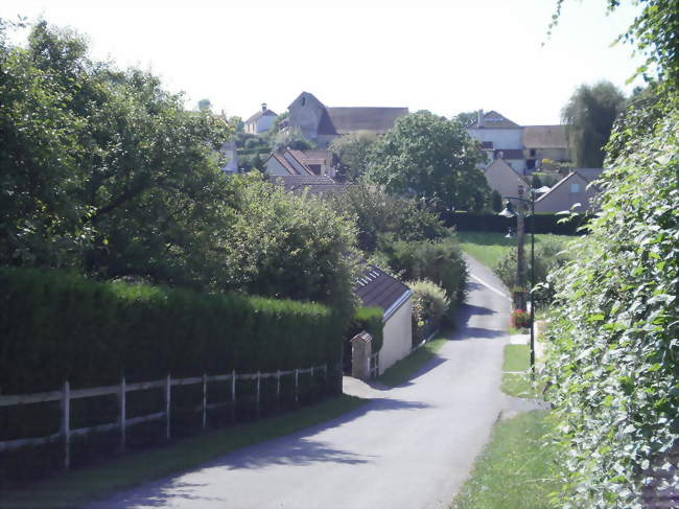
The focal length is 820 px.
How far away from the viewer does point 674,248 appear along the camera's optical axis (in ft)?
16.6

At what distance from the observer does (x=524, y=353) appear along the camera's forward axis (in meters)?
43.6

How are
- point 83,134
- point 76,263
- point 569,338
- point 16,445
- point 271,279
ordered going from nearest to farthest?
1. point 569,338
2. point 16,445
3. point 76,263
4. point 83,134
5. point 271,279

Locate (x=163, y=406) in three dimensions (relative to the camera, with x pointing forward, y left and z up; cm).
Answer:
(1430, 306, -263)

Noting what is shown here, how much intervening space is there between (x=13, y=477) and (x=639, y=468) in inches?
296

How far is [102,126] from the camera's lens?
17.7 m

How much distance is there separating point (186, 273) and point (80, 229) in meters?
4.25

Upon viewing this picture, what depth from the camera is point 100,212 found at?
1738cm

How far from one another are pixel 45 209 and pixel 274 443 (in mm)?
6378

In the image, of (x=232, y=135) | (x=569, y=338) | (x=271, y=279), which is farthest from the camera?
(x=271, y=279)

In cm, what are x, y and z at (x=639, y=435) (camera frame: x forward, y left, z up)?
(520, -190, -114)

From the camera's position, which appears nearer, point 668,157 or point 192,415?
point 668,157

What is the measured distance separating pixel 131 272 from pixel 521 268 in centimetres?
4428

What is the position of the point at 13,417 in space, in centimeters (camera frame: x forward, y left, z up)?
(1003, 398, -198)

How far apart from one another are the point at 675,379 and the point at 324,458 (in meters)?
10.4

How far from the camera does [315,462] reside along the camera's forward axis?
46.2 feet

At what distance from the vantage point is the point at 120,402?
1266cm

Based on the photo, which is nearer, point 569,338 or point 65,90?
point 569,338

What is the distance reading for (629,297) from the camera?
5957 millimetres

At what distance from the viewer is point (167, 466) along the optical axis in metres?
12.1

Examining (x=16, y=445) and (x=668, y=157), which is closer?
(x=668, y=157)

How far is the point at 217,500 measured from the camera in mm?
10352

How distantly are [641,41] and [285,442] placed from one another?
35.9ft
